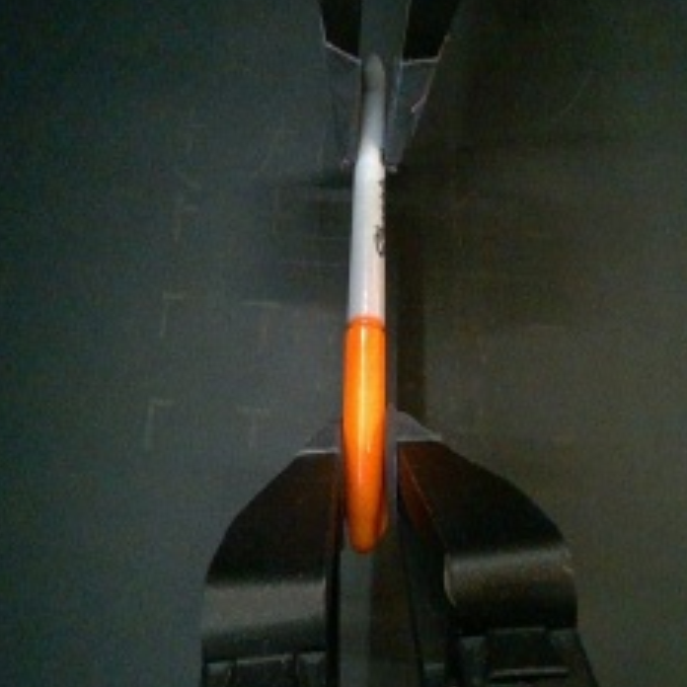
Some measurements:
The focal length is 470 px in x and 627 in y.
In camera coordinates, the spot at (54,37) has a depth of 278 millimeters.
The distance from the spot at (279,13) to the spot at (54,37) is 134 millimeters.
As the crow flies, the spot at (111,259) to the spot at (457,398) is 181 millimeters.
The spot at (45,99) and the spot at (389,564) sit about 267 millimeters from each other.
